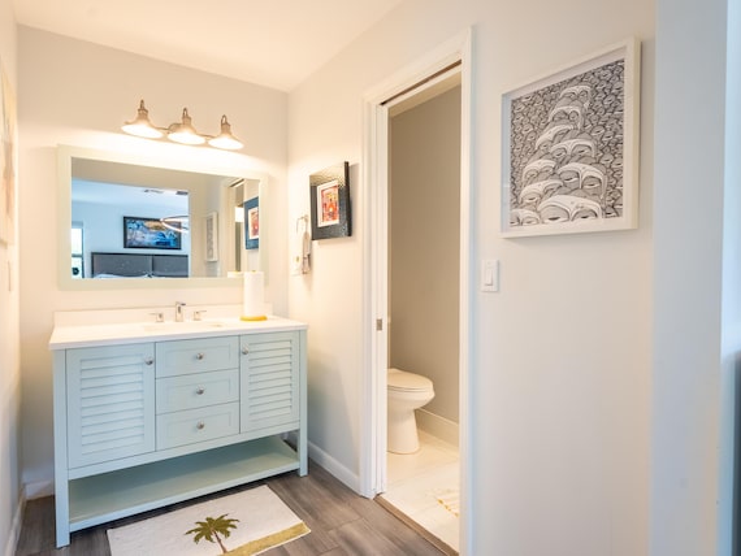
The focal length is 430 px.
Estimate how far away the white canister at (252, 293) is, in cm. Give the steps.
Edges: (253, 270), (253, 321)
Actual size ≈ 31.1 cm
Apparent size = 321 - 270 = 51 px
Distance = focal length · actual size / apparent size = 430 · 31.1 / 51 = 262.2 cm
